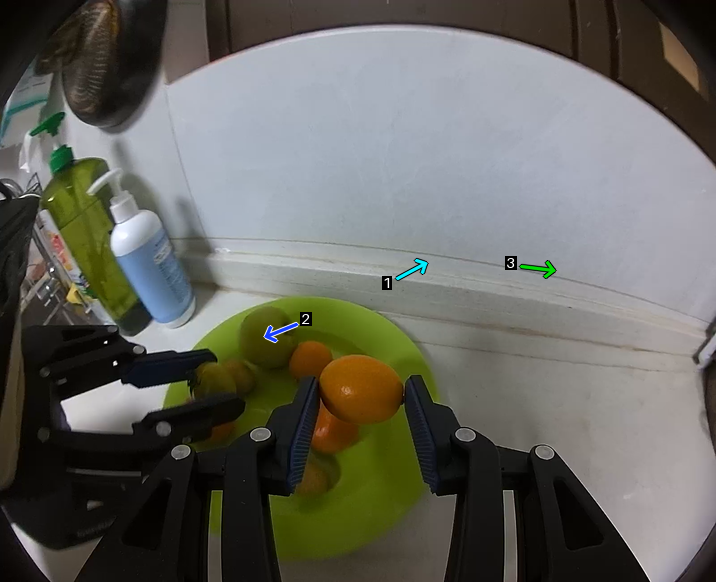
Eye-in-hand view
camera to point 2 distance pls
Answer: approximately 0.197 meters
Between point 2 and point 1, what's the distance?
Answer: approximately 0.146 meters
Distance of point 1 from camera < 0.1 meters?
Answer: no
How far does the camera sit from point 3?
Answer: approximately 0.204 meters
